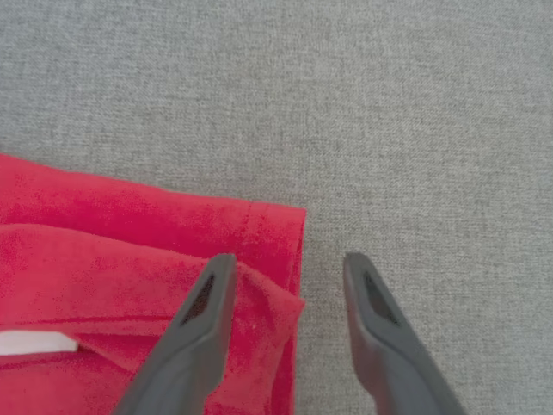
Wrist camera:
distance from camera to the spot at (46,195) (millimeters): 141
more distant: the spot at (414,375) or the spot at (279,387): spot at (279,387)
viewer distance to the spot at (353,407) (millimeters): 140
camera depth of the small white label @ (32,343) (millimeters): 133
